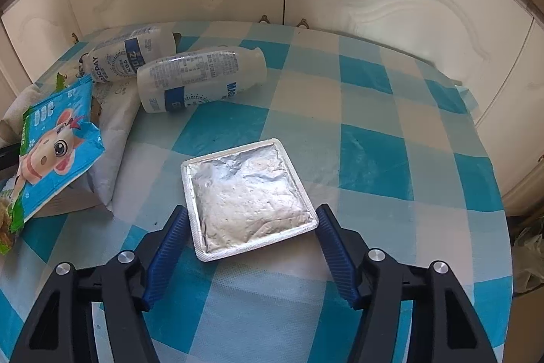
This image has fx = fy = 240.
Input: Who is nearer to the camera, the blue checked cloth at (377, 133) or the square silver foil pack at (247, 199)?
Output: The square silver foil pack is nearer.
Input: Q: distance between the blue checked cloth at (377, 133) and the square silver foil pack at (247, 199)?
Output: Approximately 113mm.
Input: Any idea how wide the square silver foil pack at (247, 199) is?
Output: Something like 63mm.
